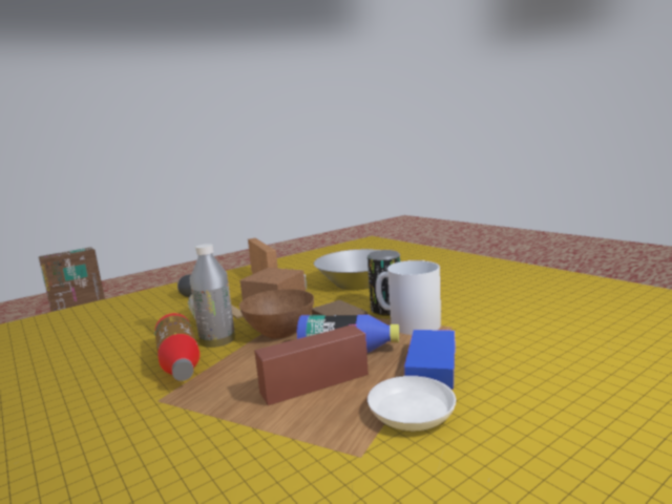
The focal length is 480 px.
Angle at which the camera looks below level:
14°
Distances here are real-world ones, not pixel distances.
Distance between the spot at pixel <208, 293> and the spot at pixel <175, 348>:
13.0 centimeters
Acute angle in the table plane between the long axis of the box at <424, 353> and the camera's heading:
15°
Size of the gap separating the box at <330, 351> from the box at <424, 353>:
5.9 centimeters
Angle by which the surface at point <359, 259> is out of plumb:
40°
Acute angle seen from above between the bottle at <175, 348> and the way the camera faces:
22°
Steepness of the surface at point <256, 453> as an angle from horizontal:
0°
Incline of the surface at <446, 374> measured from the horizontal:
89°
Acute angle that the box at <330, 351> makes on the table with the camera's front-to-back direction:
66°
